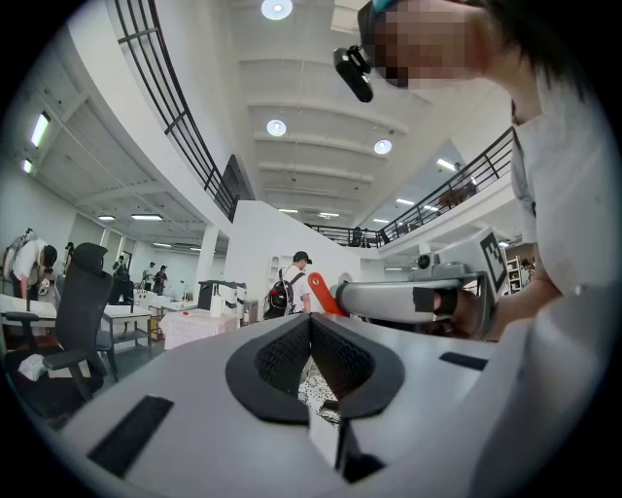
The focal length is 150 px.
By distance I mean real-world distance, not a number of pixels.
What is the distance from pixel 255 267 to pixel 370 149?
567.0 cm

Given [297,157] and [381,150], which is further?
[297,157]

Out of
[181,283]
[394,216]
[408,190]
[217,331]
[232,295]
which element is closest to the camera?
[217,331]

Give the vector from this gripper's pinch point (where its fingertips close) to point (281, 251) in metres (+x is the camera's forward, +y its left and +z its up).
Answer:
(3.716, 0.744, -0.097)

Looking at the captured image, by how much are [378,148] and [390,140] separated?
63.01 inches

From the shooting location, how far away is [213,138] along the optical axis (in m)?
2.548

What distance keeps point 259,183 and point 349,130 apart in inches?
164.09

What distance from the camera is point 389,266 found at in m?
7.152

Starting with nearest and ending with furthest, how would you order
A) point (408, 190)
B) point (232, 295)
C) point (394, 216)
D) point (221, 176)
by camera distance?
point (232, 295), point (221, 176), point (408, 190), point (394, 216)

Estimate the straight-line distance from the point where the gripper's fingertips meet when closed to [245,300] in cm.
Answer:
346.3

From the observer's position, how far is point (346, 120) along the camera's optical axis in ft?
12.257

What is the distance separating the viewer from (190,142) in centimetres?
189.5

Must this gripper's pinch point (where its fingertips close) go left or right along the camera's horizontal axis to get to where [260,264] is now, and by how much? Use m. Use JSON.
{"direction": "left", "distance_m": 1.249}

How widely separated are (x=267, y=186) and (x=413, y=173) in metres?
6.039

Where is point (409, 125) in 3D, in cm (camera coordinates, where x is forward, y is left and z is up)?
(354.8, -340.3, 406.7)

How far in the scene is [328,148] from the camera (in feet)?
15.806

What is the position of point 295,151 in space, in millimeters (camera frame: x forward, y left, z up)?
(4939, 497, 3550)

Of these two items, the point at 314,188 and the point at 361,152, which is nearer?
the point at 361,152

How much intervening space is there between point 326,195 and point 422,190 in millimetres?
4645

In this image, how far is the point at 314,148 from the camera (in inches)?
189.57

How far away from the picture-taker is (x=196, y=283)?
2447mm

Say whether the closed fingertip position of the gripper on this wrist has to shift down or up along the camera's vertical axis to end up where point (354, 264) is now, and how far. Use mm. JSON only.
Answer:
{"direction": "down", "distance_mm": 478}

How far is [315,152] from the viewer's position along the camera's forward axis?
4.981m

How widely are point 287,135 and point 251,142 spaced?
4.119 ft

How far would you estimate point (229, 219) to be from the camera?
3953mm

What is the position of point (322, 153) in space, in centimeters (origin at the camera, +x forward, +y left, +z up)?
(502.1, -49.3, 352.0)

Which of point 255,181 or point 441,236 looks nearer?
point 441,236
